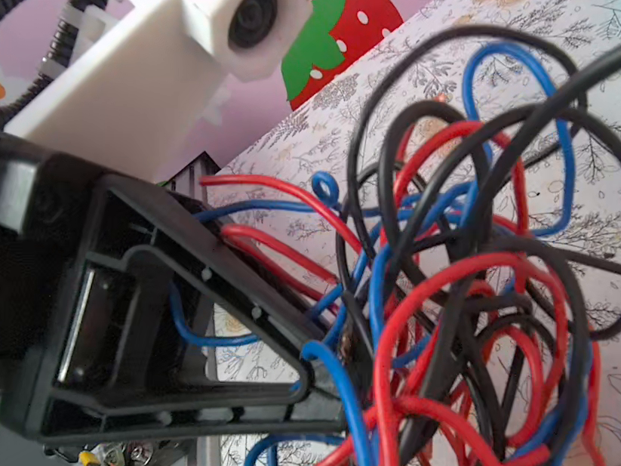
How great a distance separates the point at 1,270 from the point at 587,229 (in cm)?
25.0

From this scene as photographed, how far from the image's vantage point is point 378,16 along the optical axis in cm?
62.1

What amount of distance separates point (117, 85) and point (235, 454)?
0.735 ft

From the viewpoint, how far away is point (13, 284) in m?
0.13

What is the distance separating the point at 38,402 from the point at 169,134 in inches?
3.27

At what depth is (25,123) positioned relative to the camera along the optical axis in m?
0.14

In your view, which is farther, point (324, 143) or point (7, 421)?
point (324, 143)

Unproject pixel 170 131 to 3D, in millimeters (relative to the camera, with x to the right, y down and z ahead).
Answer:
(-43, -29, 170)

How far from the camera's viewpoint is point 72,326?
13.1 centimetres

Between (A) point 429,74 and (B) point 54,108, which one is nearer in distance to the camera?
(B) point 54,108

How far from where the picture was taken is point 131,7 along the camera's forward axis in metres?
0.15

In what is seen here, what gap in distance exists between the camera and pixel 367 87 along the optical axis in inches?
20.32

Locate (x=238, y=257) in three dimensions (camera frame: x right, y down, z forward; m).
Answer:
(-0.019, 0.007, 0.140)

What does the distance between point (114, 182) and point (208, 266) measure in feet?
0.10

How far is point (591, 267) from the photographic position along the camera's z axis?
236mm

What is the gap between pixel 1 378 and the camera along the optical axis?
13.5cm

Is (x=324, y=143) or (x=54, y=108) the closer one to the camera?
(x=54, y=108)

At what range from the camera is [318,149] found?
1.631 feet

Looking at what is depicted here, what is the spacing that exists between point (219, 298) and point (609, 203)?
219mm

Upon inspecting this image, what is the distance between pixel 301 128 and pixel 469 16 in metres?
0.19

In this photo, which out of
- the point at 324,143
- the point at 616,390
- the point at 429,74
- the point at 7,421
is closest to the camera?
the point at 7,421

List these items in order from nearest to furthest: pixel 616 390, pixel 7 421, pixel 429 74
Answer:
pixel 7 421 → pixel 616 390 → pixel 429 74

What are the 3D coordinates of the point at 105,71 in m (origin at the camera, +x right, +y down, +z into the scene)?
(-0.053, -0.039, 0.144)
